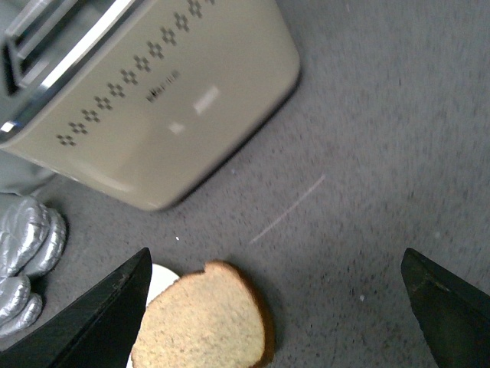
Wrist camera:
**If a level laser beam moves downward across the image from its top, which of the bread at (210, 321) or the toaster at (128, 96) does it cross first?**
the toaster

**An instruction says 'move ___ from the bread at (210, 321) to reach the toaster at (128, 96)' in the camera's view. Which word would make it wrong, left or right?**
right

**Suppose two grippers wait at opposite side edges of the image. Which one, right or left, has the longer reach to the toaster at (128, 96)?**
right

